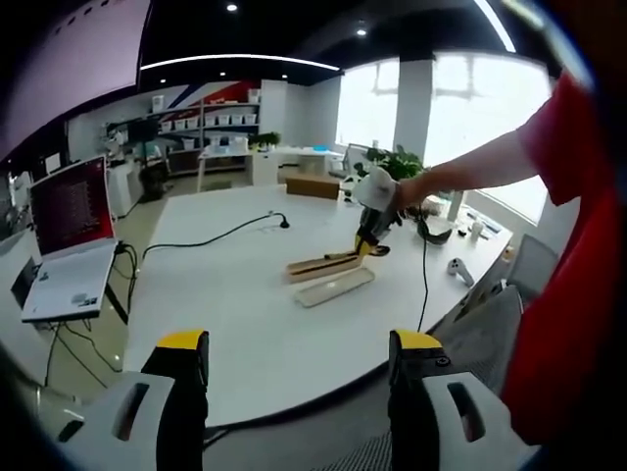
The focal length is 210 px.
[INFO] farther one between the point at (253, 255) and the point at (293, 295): the point at (253, 255)
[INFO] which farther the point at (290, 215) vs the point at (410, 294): the point at (290, 215)
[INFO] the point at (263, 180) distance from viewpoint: 321 centimetres
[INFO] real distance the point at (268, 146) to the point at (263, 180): 78 centimetres
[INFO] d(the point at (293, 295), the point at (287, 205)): 61 centimetres
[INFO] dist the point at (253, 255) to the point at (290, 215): 34 centimetres
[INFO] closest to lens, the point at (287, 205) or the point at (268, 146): the point at (287, 205)
